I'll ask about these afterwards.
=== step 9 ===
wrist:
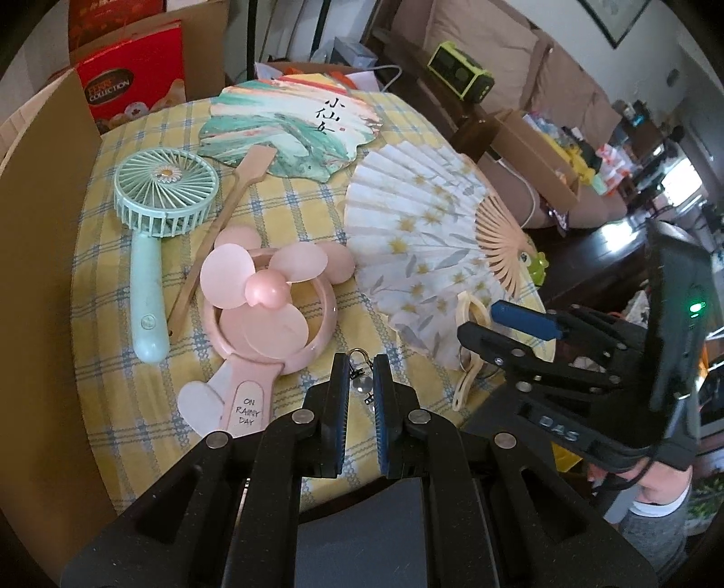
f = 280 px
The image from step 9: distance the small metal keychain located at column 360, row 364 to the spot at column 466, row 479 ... 12.5 cm
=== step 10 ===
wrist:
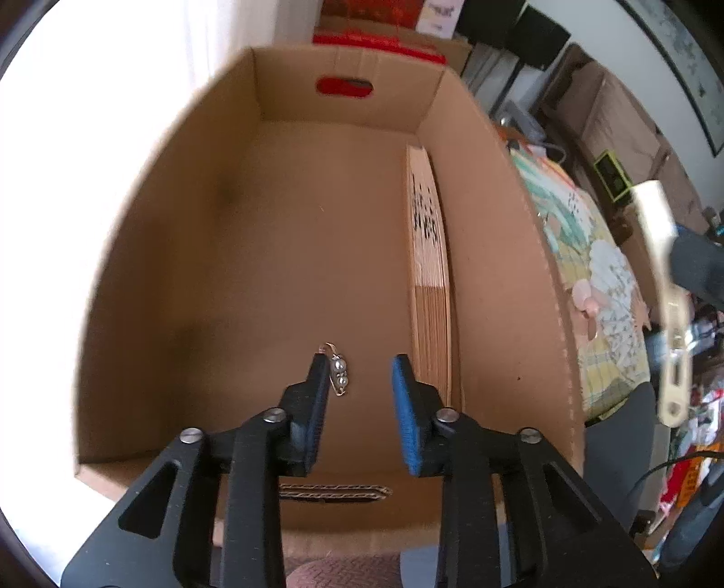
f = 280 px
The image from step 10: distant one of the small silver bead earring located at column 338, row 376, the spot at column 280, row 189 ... The spot at column 280, row 189
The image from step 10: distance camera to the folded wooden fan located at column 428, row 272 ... 22.2 cm
